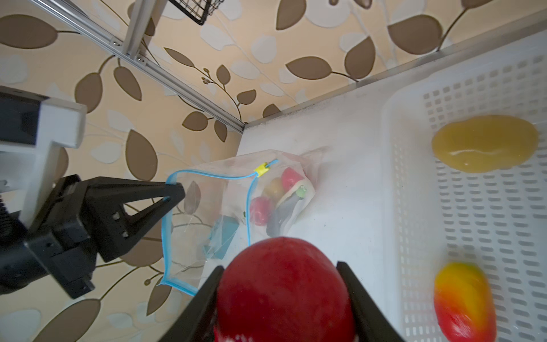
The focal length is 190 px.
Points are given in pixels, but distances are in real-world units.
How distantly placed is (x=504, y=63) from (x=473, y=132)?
0.238ft

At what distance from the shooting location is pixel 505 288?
0.21m

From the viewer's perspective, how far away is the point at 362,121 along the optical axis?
0.42 meters

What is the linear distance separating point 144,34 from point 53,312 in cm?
68.8

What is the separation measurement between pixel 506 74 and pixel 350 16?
0.26 m

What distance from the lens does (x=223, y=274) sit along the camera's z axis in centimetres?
8.0

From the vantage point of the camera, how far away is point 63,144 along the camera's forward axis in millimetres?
145

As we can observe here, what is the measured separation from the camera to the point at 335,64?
0.47 metres

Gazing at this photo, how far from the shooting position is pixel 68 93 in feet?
1.64

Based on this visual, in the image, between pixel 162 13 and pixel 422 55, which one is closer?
pixel 422 55

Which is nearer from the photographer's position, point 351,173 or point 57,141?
point 57,141

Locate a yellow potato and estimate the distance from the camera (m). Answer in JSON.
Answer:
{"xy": [485, 143], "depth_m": 0.229}

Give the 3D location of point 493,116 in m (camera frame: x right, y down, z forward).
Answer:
(0.262, -0.057, 0.236)

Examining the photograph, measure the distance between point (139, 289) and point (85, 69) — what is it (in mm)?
608

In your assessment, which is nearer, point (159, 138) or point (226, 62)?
point (226, 62)

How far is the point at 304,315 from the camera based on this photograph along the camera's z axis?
63mm

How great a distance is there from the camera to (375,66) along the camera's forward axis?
443 mm

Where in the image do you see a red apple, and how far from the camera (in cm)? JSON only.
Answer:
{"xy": [284, 295], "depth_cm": 6.6}

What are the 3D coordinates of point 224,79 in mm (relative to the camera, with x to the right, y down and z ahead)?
(-178, -258, 604)
